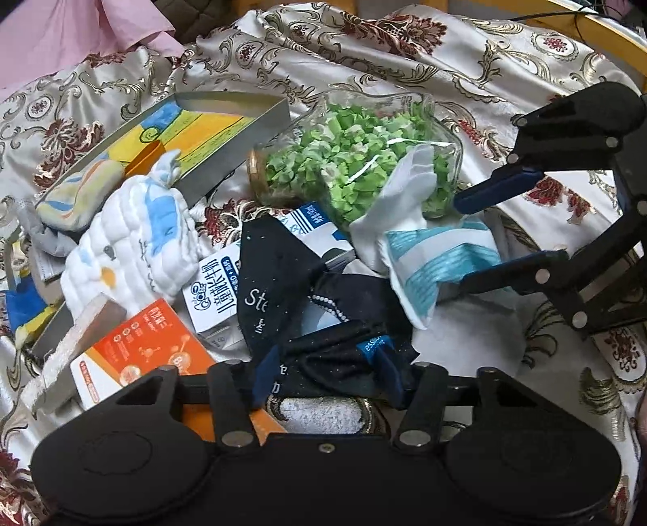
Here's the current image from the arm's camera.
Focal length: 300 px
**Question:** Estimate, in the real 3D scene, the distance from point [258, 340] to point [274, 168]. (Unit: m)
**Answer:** Around 0.128 m

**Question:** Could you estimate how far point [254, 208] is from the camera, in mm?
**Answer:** Around 227 mm

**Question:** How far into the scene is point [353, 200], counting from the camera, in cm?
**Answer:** Around 18.9 cm

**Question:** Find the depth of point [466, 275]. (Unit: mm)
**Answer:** Around 144 mm

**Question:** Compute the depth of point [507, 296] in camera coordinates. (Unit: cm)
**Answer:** Around 15.6 cm

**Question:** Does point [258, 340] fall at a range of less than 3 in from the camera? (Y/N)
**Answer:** N

